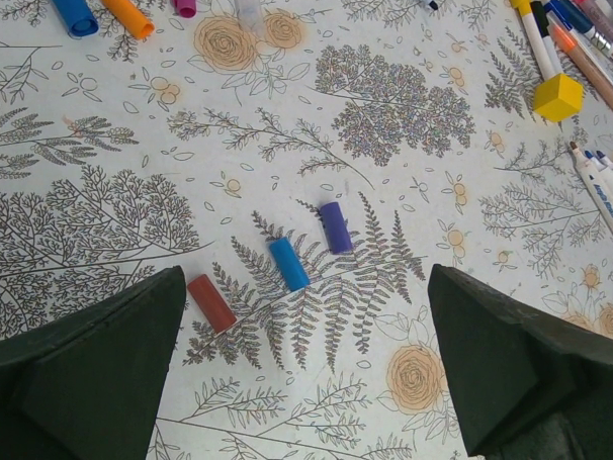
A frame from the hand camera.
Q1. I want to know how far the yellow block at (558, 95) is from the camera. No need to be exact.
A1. around 34 cm

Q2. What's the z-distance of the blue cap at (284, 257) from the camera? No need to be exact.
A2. around 24 cm

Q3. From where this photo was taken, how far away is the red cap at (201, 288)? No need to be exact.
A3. around 23 cm

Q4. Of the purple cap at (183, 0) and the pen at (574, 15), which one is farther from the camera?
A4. the pen

